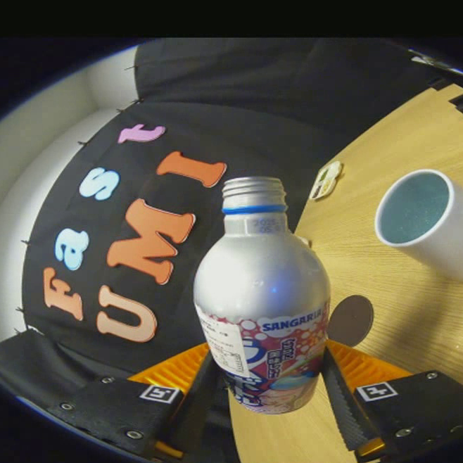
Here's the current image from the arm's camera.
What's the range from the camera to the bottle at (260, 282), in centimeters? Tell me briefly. In this image, the depth of the bottle at (260, 282) is roughly 8.4 cm.
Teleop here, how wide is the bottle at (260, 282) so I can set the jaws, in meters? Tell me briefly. To fit around the bottle at (260, 282), the fingers should spread 0.058 m.
